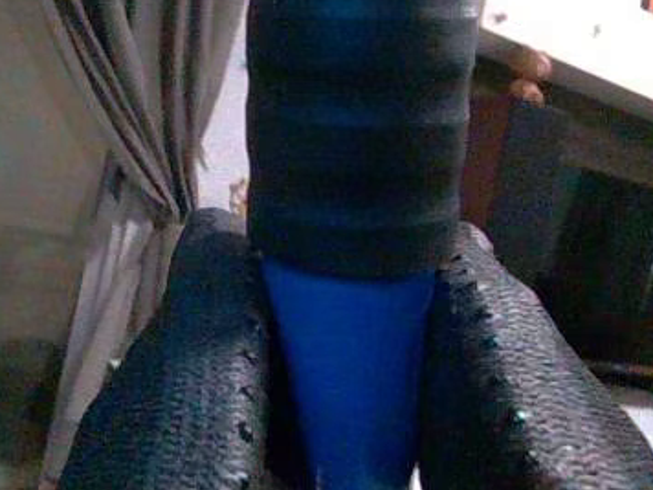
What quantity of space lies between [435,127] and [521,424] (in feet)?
0.090

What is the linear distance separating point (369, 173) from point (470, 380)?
0.021 m

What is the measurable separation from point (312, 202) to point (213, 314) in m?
0.014

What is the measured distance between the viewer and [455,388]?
0.071 m

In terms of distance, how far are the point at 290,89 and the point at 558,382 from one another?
0.117 ft

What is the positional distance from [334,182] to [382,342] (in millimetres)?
17

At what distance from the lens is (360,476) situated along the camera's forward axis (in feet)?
0.260

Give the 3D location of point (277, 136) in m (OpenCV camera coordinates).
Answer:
(-0.005, -0.011, 0.070)

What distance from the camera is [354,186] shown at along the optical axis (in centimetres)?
6.9

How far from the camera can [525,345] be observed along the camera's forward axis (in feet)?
0.228

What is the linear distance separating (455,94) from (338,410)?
34 mm

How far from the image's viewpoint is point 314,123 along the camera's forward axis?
2.68 inches

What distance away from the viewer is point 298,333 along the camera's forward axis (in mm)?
75

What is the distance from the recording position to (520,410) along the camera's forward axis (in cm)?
6.3

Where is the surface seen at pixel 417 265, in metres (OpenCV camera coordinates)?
(0.009, 0.002, 0.073)

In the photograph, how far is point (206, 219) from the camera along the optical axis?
87 millimetres

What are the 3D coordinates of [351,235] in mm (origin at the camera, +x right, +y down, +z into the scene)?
(2, -1, 70)

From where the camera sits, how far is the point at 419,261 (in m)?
0.073
